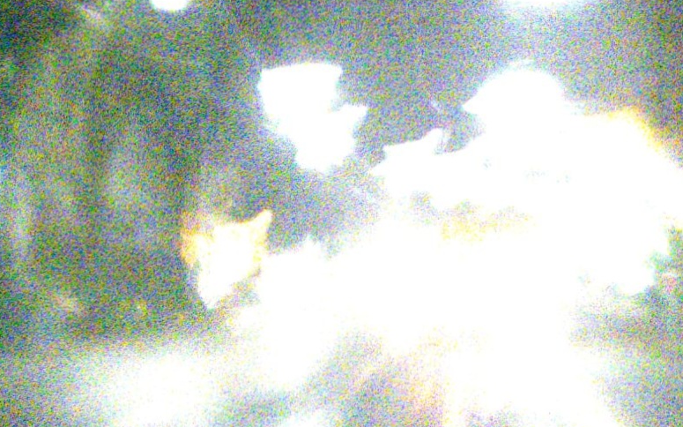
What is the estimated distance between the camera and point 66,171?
67606 mm

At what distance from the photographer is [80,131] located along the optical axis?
222ft

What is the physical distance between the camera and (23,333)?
61.5 metres

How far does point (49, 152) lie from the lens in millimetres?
67592

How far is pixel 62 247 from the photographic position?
6755 cm

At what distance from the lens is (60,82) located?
6746 cm

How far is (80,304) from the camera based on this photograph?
6645cm

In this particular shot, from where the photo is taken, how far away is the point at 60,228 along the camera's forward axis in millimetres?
67546

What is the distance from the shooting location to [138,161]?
251ft
